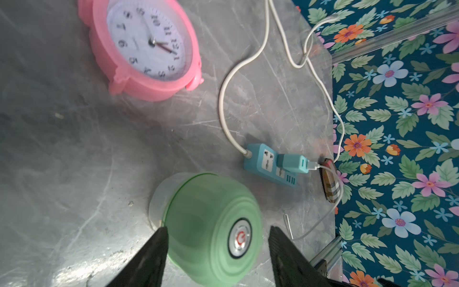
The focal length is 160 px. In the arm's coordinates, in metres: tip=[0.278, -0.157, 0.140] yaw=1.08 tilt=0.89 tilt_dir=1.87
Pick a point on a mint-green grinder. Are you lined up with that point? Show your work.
Mint-green grinder: at (206, 207)
Where the gripper would land if lowered vertically: (196, 222)
Error right in the image ≈ 0.008 m
Error up in the image ≈ 0.009 m
Image right, in the arm's axes = (cos(yaw), sin(yaw)) = (cos(1.08), sin(1.08)) = (0.471, 0.882)
Image up, in the arm's axes = (-sin(yaw), cos(yaw)) = (-0.882, 0.471)
Move = error right * image right + error up * image up = 0.008 * (0.471, 0.882) + 0.009 * (-0.882, 0.471) = (-0.004, 0.011) m
New position = tip + move = (0.278, -0.157) + (-0.004, 0.011) = (0.274, -0.146) m
Length of the move = sqrt((-0.004)^2 + 0.011^2) = 0.012 m
Lined up (within 0.02 m)? 0.012 < 0.02, so yes
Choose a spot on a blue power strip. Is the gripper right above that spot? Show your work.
Blue power strip: at (260, 164)
Where the gripper would land if lowered vertically: (196, 222)
Error right in the image ≈ 0.176 m
Error up in the image ≈ 0.038 m
Image right, in the arm's axes = (cos(yaw), sin(yaw)) = (cos(1.08), sin(1.08)) = (0.471, 0.882)
Image up, in the arm's axes = (-sin(yaw), cos(yaw)) = (-0.882, 0.471)
Move = error right * image right + error up * image up = 0.176 * (0.471, 0.882) + 0.038 * (-0.882, 0.471) = (0.049, 0.173) m
New position = tip + move = (0.278, -0.157) + (0.049, 0.173) = (0.327, 0.016) m
Length of the move = sqrt(0.049^2 + 0.173^2) = 0.180 m
Lined up (within 0.02 m)? 0.180 >= 0.02, so no
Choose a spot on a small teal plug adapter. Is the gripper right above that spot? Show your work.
Small teal plug adapter: at (294, 162)
Where the gripper would land if lowered vertically: (196, 222)
Error right in the image ≈ 0.231 m
Error up in the image ≈ 0.042 m
Image right, in the arm's axes = (cos(yaw), sin(yaw)) = (cos(1.08), sin(1.08)) = (0.471, 0.882)
Image up, in the arm's axes = (-sin(yaw), cos(yaw)) = (-0.882, 0.471)
Move = error right * image right + error up * image up = 0.231 * (0.471, 0.882) + 0.042 * (-0.882, 0.471) = (0.072, 0.224) m
New position = tip + move = (0.278, -0.157) + (0.072, 0.224) = (0.350, 0.067) m
Length of the move = sqrt(0.072^2 + 0.224^2) = 0.235 m
Lined up (within 0.02 m)? 0.235 >= 0.02, so no
